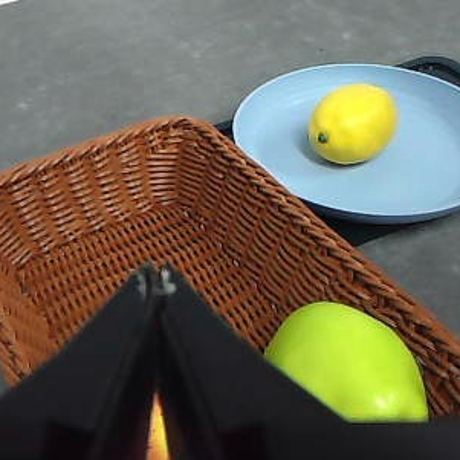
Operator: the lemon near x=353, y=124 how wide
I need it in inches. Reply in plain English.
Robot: A gripper closing on the lemon near x=353, y=124 needs an opening of about 2.5in.
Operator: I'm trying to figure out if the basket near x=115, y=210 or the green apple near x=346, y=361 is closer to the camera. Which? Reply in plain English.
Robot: In this photo, of the basket near x=115, y=210 and the green apple near x=346, y=361, the one closer to the camera is the green apple.
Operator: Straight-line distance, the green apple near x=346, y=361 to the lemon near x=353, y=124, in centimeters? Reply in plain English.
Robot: In the real scene, the green apple near x=346, y=361 and the lemon near x=353, y=124 are separated by 23.3cm, point to point.
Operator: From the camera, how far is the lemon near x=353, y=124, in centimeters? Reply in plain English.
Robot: The depth of the lemon near x=353, y=124 is 50.1cm.
